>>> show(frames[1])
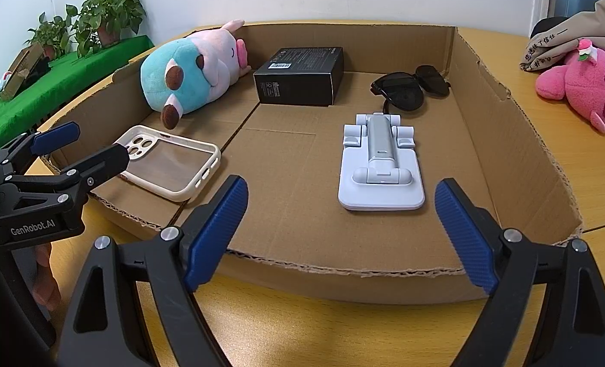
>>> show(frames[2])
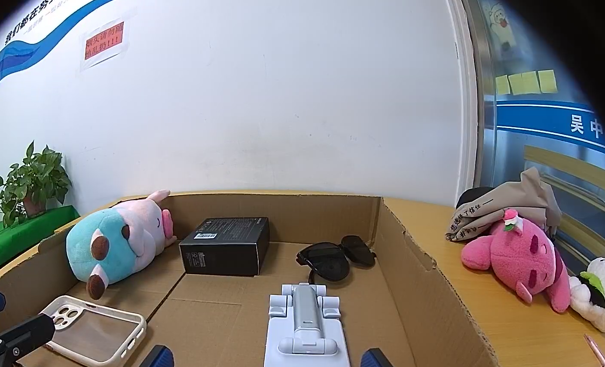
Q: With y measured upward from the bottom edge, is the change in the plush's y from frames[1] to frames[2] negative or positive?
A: Negative
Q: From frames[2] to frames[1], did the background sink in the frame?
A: No
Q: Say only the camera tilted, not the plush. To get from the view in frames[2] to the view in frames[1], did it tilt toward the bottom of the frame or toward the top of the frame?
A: Toward the bottom of the frame
